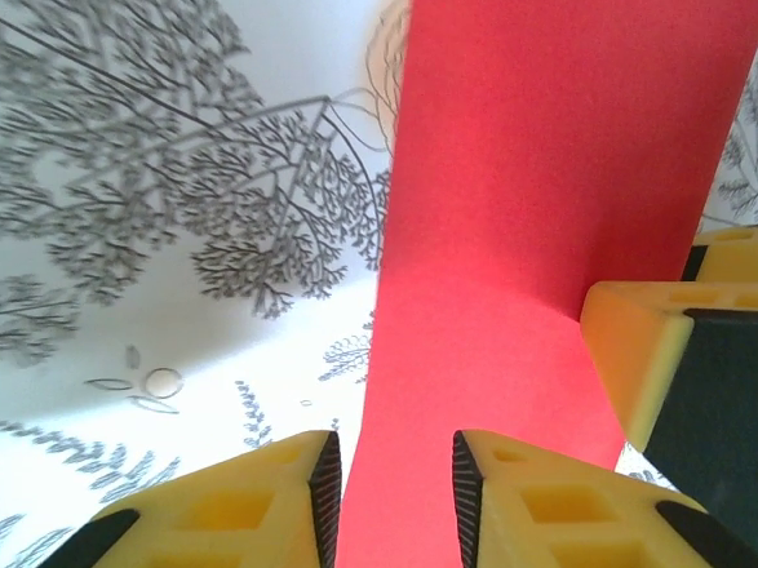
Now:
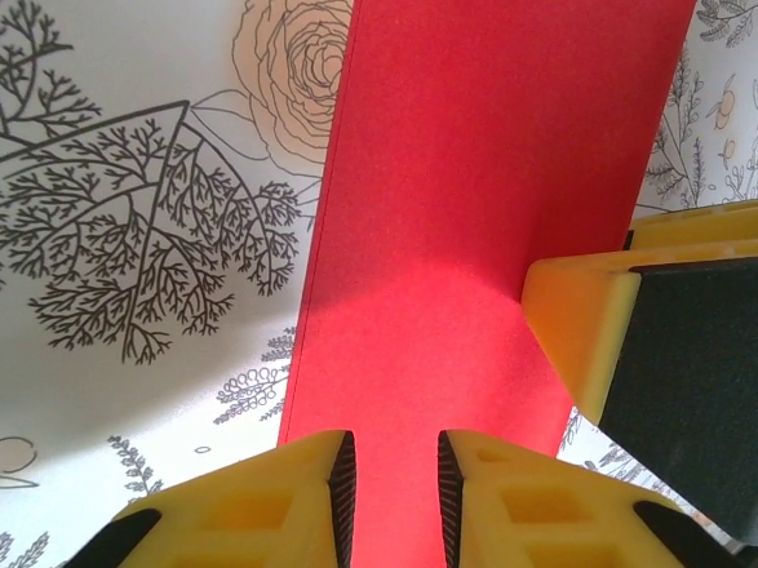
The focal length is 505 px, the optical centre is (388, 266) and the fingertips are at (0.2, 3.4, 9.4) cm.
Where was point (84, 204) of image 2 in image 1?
[241, 178]
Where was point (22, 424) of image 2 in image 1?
[176, 358]
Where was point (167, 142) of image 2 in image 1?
[308, 131]
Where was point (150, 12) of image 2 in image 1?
[308, 23]
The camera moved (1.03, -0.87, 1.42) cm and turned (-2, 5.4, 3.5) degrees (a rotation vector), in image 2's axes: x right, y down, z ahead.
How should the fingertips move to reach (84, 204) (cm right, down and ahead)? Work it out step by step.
In image 1: (241, 178)
Lens distortion: small
Without the rotation = (241, 178) rotated by (2, -5.4, -3.5) degrees = (181, 167)
Shift in x = 181 - 84 = 97 px
Pixels from centre = 181 - 388 = -207 px
Depth = (focal length * move right - pixels from centre * move ahead) / shift = (505 * 1.03 - (-207) * 1.42) / 97 = (520.15 - (-293.94)) / 97 = 814.09 / 97 = 8.4 cm
Right of the camera = (x - centre x) * depth / focal length = (84 - 388) * 8.4 / 505 = -5.1 cm
Down from the camera = (y - centre y) * depth / focal length = (204 - 266) * 8.4 / 505 = -1.0 cm
Offset = (right, down, depth) - fingertips = (-5.1, -1.0, 8.4) - (0.2, 3.4, 9.4) = (-5.3, -4.4, -1.0) cm
Is that point where the fingertips would close? no
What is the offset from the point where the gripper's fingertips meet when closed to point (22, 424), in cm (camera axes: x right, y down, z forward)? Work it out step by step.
In image 1: (176, 358)
Lens distortion: small
Without the rotation = (176, 358) rotated by (2, -5.4, -3.5) degrees = (125, 358)
Shift in x = 125 - 22 = 103 px
Pixels from centre = 125 - 388 = -263 px
Depth = (focal length * move right - pixels from centre * move ahead) / shift = (505 * 1.03 - (-263) * 1.42) / 103 = (520.15 - (-373.46)) / 103 = 893.61 / 103 = 8.7 cm
Right of the camera = (x - centre x) * depth / focal length = (22 - 388) * 8.7 / 505 = -6.3 cm
Down from the camera = (y - centre y) * depth / focal length = (424 - 266) * 8.7 / 505 = 2.7 cm
Offset = (right, down, depth) - fingertips = (-6.3, 2.7, 8.7) - (0.2, 3.4, 9.4) = (-6.5, -0.7, -0.7) cm
Is that point where the fingertips would close? no
